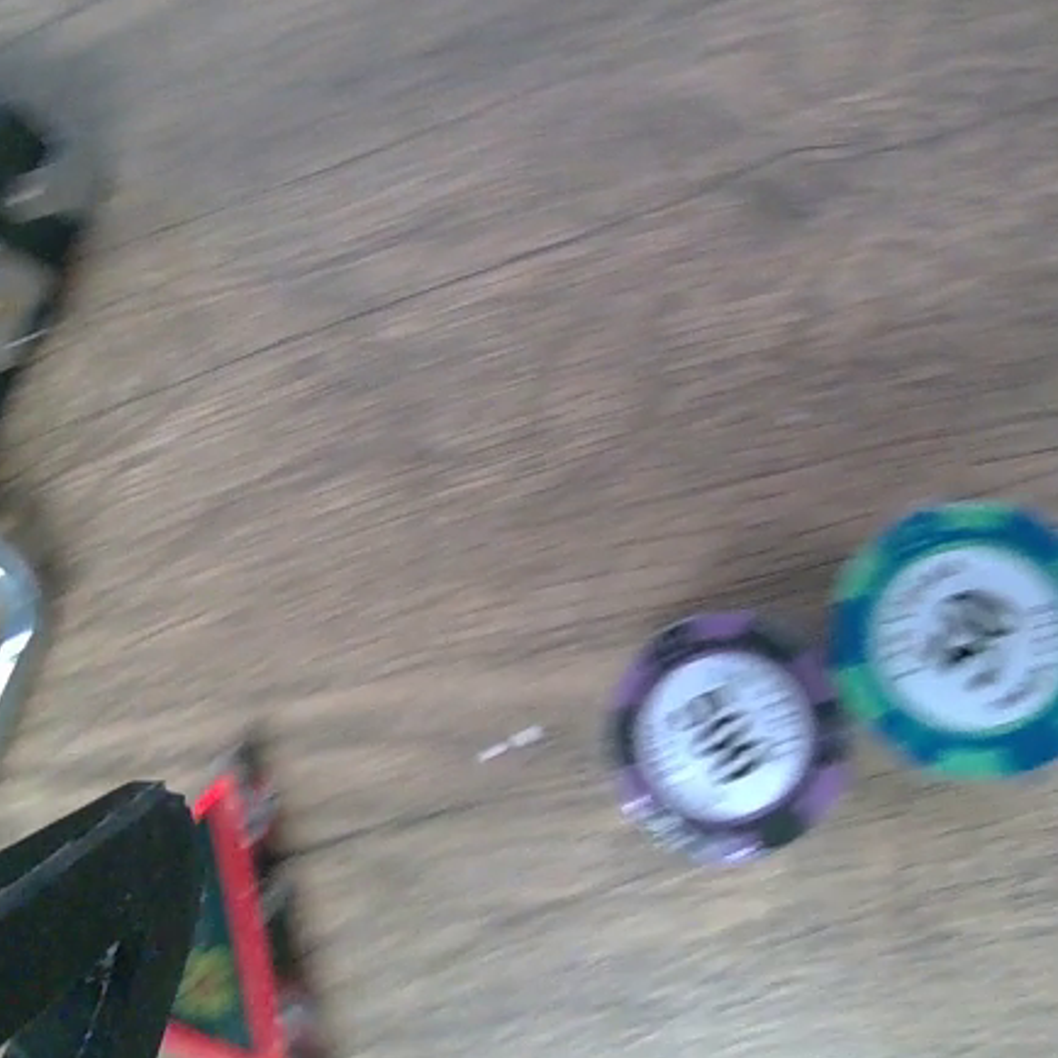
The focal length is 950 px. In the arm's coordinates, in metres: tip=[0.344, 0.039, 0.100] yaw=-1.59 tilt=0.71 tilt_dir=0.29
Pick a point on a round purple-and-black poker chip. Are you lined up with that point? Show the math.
Round purple-and-black poker chip: at (730, 722)
Going straight down, the gripper lands at: (734, 794)
Gap right in the picture ~ 0.000 m
Gap up in the picture ~ 0.011 m
Picture right, in the arm's axes = (cos(yaw), sin(yaw)) = (cos(-1.59), sin(-1.59)) = (-0.019, -1.000)
Picture up, in the arm's axes = (-sin(yaw), cos(yaw)) = (1.000, -0.019)
Move = gap right * picture right + gap up * picture up = 0.000 * (-0.019, -1.000) + 0.011 * (1.000, -0.019) = (0.011, 0.000) m
New position = tip + move = (0.344, 0.039) + (0.011, 0.000) = (0.355, 0.039) m
Distance to move = sqrt(0.011**2 + 0.000**2) = 0.011 m
Lined up (within 0.02 m)? 0.011 < 0.02, so yes
